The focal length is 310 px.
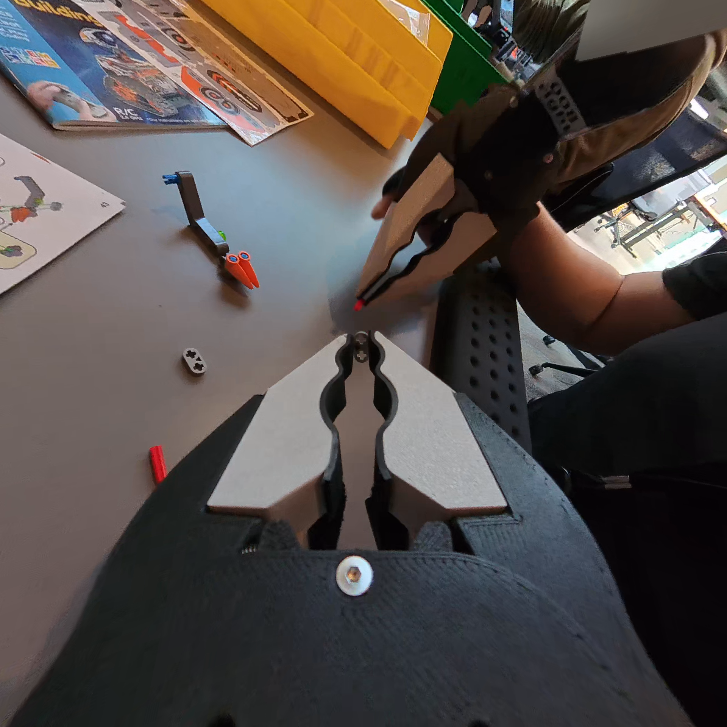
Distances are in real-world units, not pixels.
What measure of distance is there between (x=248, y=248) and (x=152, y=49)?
0.682ft

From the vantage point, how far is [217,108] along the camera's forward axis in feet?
0.860

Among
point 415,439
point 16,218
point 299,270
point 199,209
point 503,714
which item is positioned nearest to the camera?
point 503,714

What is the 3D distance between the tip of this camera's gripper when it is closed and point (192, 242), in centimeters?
13.3

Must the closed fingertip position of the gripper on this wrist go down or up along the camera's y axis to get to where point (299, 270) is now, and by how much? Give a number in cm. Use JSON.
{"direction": "up", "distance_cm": 5.6}

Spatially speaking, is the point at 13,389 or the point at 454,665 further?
the point at 13,389

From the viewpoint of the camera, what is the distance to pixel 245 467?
0.073 metres

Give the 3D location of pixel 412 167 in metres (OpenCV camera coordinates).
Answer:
(0.031, -0.123, 0.192)

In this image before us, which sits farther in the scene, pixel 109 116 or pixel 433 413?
pixel 109 116

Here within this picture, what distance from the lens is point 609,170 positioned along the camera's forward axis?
2.822 feet

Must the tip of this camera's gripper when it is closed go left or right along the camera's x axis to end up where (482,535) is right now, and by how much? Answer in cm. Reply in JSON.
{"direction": "right", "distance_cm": 2.4}

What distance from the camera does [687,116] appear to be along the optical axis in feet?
2.865

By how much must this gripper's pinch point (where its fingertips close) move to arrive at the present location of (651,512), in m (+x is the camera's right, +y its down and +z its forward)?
(0.184, 0.110, 0.042)

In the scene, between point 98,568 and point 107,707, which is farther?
point 98,568

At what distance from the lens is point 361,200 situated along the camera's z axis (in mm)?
319

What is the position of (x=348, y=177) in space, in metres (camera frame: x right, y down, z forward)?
(-0.016, -0.200, 0.327)

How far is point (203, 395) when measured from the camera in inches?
6.28

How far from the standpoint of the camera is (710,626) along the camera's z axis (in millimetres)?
159

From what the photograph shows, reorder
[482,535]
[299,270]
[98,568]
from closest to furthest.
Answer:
1. [482,535]
2. [98,568]
3. [299,270]

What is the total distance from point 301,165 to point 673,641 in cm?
43.1

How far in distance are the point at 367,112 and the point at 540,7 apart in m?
0.859

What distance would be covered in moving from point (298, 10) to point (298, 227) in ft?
0.864

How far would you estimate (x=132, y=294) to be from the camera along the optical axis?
0.536 ft

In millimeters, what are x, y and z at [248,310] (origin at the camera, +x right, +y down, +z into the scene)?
(-73, -34, 195)

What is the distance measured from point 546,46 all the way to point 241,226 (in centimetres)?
110.5

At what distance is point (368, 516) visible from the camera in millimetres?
175

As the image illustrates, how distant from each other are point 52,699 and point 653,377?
0.329 metres
